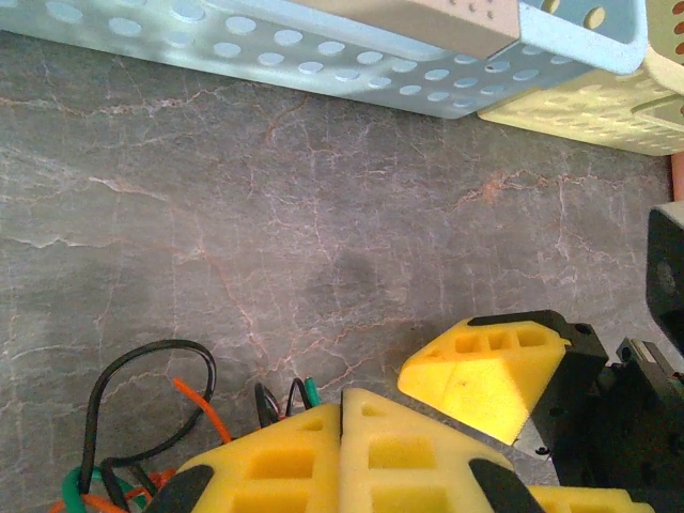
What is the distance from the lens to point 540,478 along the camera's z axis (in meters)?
0.225

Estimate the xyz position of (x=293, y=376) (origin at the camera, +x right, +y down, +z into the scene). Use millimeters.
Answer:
(-17, 46, 162)

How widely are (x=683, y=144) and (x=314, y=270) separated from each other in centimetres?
26.9

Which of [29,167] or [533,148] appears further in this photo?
[533,148]

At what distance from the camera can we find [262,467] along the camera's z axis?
0.237 feet

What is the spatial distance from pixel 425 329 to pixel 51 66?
173 millimetres

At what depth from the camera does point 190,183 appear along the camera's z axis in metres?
0.148

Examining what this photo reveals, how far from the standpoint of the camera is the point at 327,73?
0.492ft

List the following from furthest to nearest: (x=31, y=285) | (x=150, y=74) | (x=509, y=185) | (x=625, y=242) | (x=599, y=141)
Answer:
(x=625, y=242) → (x=599, y=141) → (x=509, y=185) → (x=150, y=74) → (x=31, y=285)

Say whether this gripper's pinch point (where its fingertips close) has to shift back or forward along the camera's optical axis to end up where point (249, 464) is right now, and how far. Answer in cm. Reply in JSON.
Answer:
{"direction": "back", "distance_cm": 2.6}

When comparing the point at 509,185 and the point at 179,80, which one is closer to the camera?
the point at 179,80

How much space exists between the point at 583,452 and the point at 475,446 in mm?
133

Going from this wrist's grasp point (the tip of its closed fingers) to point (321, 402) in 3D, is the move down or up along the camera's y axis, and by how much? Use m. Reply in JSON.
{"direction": "down", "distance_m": 0.022}

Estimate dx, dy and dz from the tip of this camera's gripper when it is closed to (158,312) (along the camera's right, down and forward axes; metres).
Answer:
(-0.061, -0.016, 0.047)

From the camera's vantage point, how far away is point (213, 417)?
14.4 cm

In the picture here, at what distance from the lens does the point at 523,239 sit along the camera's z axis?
0.763ft

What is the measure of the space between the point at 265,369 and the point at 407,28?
12.0 cm

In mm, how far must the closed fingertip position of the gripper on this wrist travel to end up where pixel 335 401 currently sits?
79

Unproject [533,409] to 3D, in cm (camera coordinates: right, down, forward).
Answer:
(8.0, 6.2, 16.9)

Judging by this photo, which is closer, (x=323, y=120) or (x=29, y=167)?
(x=29, y=167)

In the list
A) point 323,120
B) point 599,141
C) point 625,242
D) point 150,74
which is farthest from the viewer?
point 625,242

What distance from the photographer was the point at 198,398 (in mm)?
143

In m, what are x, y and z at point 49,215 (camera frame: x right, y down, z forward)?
(-0.088, -0.013, 0.127)

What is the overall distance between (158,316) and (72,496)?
5.5cm

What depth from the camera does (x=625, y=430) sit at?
0.469ft

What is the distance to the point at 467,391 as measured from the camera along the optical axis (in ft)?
0.554

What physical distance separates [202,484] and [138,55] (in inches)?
5.24
